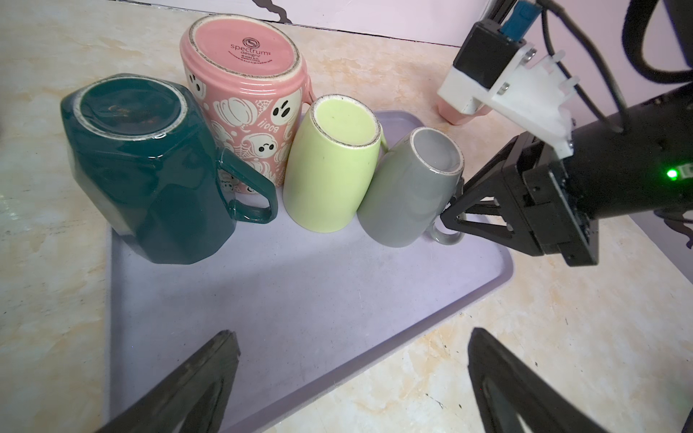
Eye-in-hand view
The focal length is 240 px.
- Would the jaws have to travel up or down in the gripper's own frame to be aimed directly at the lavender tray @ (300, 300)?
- down
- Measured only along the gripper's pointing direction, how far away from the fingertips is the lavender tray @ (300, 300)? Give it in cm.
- 9.0 cm
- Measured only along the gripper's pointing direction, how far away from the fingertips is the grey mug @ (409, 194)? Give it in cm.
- 12.4 cm
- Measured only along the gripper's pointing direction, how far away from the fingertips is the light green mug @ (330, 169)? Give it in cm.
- 11.5 cm
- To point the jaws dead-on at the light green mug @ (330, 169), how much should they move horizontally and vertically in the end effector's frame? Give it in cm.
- 1.4 cm to the left, 2.9 cm up
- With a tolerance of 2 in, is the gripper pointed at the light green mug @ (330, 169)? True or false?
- true
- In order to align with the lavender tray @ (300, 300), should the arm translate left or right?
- left
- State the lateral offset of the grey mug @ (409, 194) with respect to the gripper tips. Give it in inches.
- 2.0 in to the right
